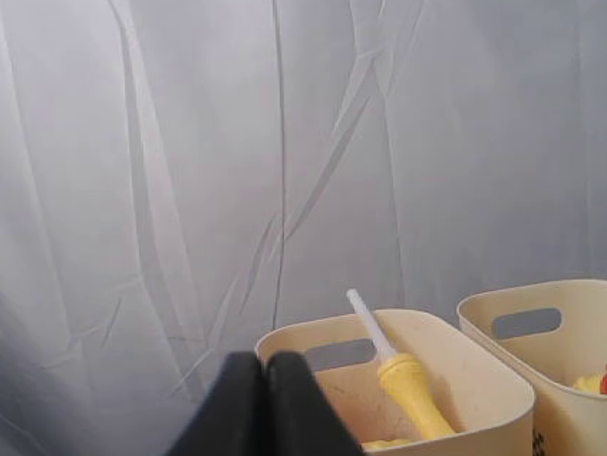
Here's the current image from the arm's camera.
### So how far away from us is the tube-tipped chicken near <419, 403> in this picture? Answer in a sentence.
From where the picture was taken, the tube-tipped chicken near <419, 403> is about 24.7 in away.

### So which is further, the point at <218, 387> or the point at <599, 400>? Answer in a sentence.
Comparing the point at <599, 400> and the point at <218, 387>, the more distant object is the point at <599, 400>.

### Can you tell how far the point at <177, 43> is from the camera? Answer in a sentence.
The range from the camera to the point at <177, 43> is 30.8 in.

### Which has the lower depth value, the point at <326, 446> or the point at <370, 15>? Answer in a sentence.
Comparing the point at <326, 446> and the point at <370, 15>, the smaller distance from the camera belongs to the point at <326, 446>.

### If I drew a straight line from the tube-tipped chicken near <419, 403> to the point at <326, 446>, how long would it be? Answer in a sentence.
The distance separating the tube-tipped chicken near <419, 403> and the point at <326, 446> is roughly 22.2 in.

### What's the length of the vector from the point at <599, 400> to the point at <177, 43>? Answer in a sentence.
A straight line from the point at <599, 400> to the point at <177, 43> would be 21.5 in long.

